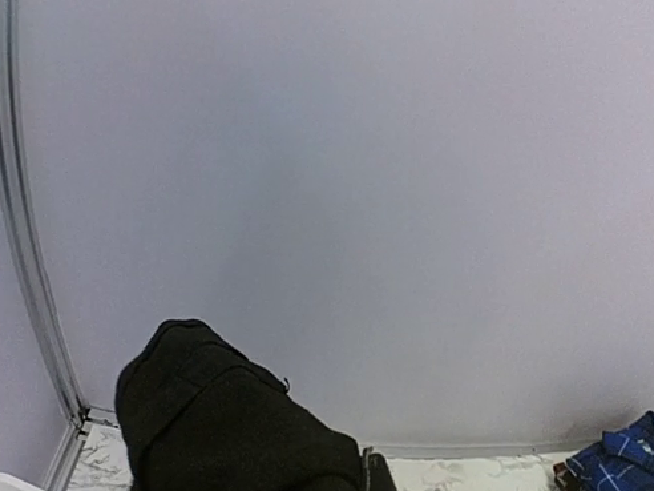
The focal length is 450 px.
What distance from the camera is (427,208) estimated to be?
1.570 feet

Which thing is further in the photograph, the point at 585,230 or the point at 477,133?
the point at 585,230

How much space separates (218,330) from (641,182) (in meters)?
0.57

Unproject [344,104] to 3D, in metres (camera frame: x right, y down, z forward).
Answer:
(0.017, -0.138, 0.425)

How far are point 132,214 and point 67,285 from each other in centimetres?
16.7

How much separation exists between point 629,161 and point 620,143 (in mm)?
30

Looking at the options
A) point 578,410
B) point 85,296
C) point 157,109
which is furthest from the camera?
point 578,410

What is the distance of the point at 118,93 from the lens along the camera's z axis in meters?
0.42

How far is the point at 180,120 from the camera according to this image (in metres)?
0.43

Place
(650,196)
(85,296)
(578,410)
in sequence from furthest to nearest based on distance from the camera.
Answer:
(578,410), (85,296), (650,196)

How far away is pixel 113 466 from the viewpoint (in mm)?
572

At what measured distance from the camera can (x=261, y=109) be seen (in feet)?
1.41

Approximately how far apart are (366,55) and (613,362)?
1.957ft

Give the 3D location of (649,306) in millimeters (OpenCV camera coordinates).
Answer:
(481, 94, 547)

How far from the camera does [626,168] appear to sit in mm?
445

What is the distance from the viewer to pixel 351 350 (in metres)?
0.58

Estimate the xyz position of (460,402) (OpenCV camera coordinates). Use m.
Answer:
(0.201, 0.240, 0.634)

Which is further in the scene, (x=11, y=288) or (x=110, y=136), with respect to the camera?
(x=11, y=288)

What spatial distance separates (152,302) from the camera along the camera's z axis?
552 mm

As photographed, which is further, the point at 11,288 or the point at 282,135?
the point at 11,288

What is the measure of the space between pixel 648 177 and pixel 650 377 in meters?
0.40

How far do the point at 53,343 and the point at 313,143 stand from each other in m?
0.49

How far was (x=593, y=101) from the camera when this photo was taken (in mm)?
409
